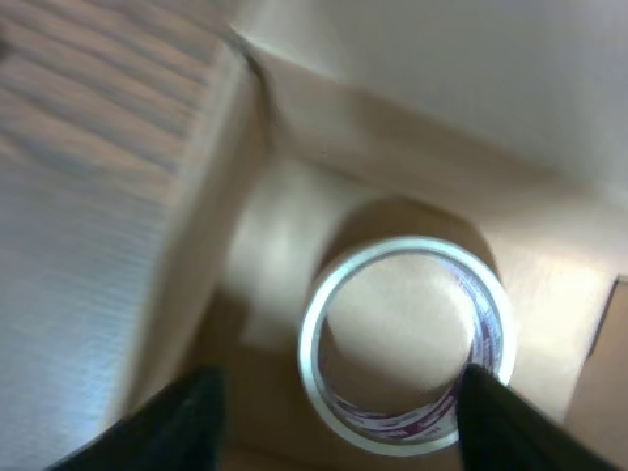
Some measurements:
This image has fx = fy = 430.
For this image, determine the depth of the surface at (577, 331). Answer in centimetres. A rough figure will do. 20 centimetres
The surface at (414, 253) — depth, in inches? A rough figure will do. 7 inches
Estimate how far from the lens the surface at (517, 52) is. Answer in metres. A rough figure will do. 0.10 metres
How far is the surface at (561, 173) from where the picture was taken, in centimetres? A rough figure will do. 10 centimetres
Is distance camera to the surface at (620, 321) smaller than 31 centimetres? Yes
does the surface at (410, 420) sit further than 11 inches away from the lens No
